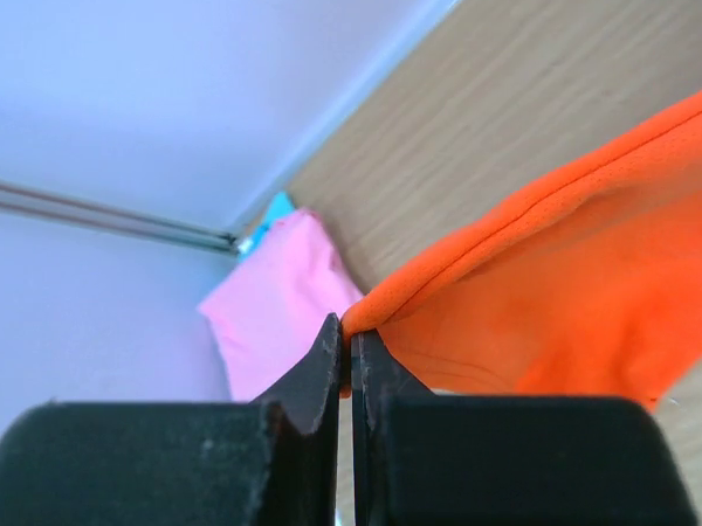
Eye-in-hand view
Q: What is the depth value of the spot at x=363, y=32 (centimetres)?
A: Around 58.0cm.
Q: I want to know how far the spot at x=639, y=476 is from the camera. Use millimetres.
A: It's roughly 31mm from the lens.
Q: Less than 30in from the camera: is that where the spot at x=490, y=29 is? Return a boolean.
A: True
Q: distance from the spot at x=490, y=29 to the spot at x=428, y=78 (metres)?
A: Around 0.088m, point to point.
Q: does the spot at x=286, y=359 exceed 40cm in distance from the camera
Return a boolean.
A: True
